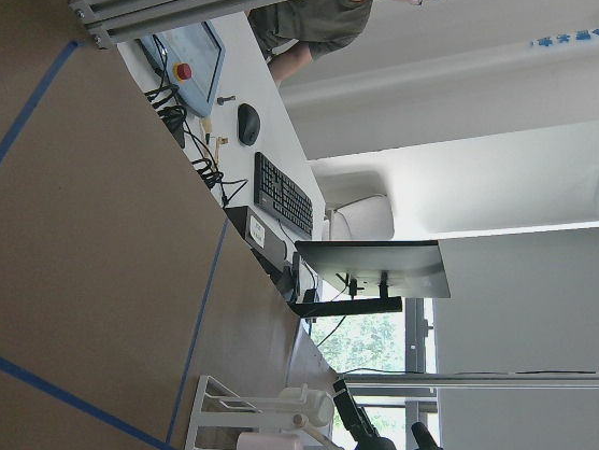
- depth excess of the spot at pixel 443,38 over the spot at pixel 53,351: 2.1 m
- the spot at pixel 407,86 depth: 2.5 m
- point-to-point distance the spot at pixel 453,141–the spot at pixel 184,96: 1.7 m
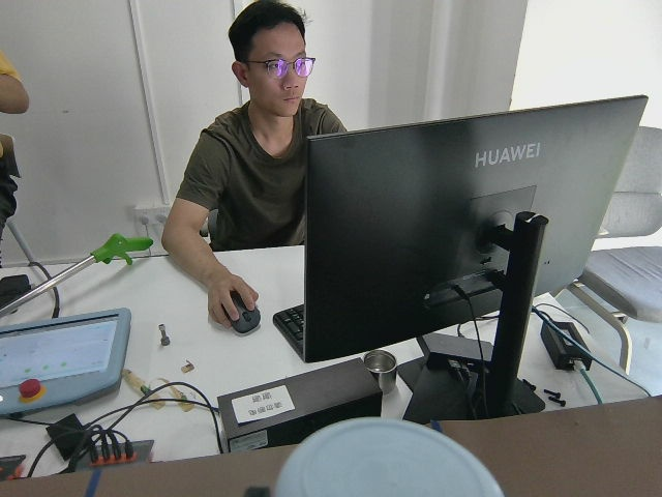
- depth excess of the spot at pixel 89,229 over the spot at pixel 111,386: 1.6 m
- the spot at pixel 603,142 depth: 0.7 m
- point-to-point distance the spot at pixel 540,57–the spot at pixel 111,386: 1.6 m
